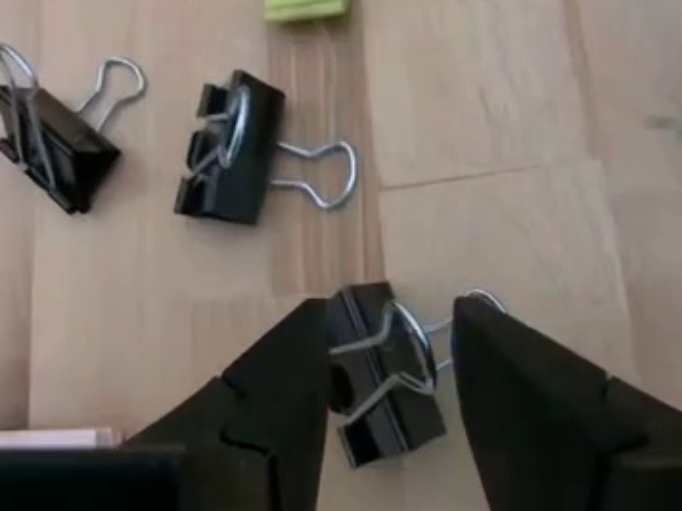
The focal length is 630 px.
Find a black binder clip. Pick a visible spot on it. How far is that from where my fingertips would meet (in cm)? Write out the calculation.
Where the fingertips would meet: at (390, 323), depth ≈ 10.9 cm
Black binder clip: at (387, 368), depth ≈ 12.4 cm
Forward = object depth − fingertip depth = 12.4 − 10.9 = 1.5 cm
Right of the fingertips ≈ 0.1 cm
Down from the fingertips ≈ 1.2 cm
Straight-line distance = √(forward² + right² + down²) = √(1.5² + 0.1² + 1.2²) = 1.9 cm
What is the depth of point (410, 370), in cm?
12.5
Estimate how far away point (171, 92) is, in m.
0.160
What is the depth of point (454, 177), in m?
0.135
